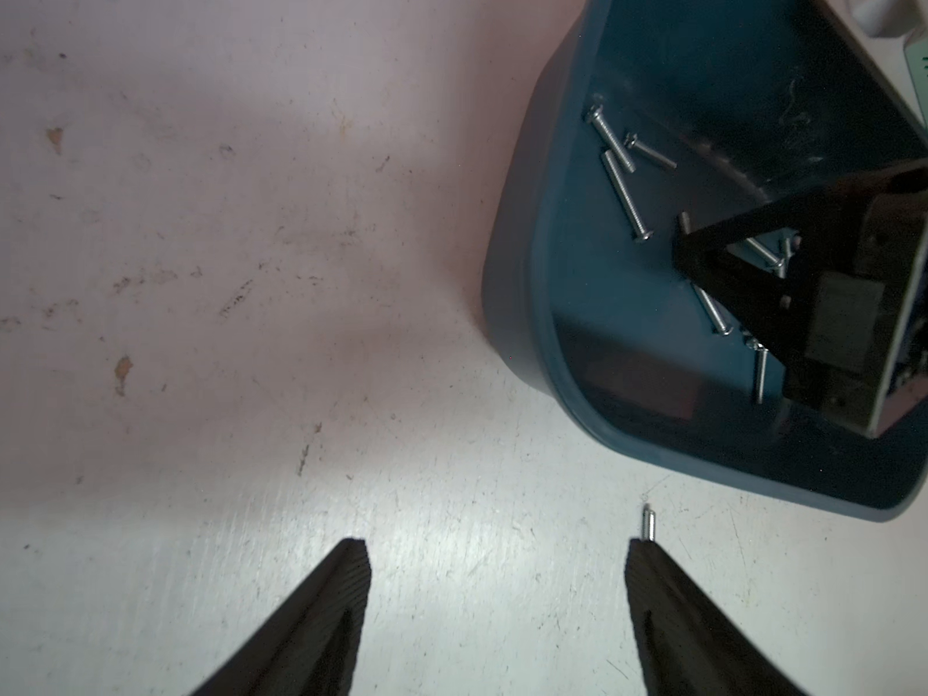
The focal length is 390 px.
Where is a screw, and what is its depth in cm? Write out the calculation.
Pixel: (641, 230)
Opposite edges: (603, 153), (646, 240)
Span in the image = √((646 − 603)² + (240 − 153)²) = 97 px
Physical span ≈ 4.3 cm
Depth = focal length × physical span ÷ span in the image = 390 × 4.3 ÷ 97 = 17.3 cm
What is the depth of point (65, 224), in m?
0.108
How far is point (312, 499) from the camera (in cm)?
13.7
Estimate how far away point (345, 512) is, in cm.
14.2
